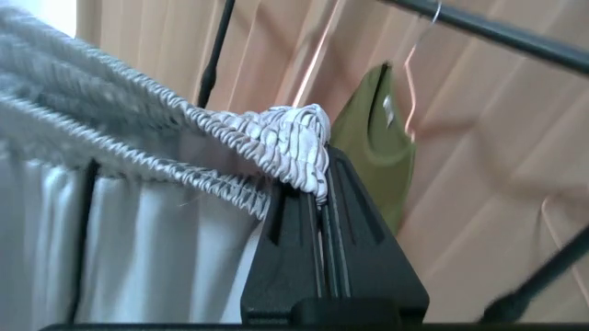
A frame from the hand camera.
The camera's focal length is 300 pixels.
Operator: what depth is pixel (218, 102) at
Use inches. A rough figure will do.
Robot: 33 in
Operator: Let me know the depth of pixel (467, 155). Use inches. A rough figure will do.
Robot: 22 in
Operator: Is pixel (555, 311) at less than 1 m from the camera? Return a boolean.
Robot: true
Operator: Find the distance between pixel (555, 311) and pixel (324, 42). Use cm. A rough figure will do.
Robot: 69 cm
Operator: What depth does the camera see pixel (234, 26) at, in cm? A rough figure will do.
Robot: 73 cm
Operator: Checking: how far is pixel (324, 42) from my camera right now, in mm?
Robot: 627 mm
